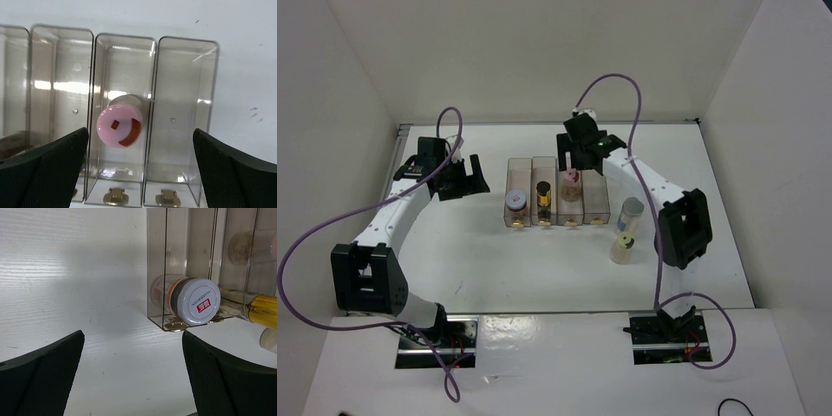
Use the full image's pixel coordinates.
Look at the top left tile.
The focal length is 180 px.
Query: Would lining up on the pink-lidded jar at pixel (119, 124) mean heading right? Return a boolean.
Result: false
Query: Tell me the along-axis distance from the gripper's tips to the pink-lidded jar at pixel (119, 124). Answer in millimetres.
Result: 26 mm.
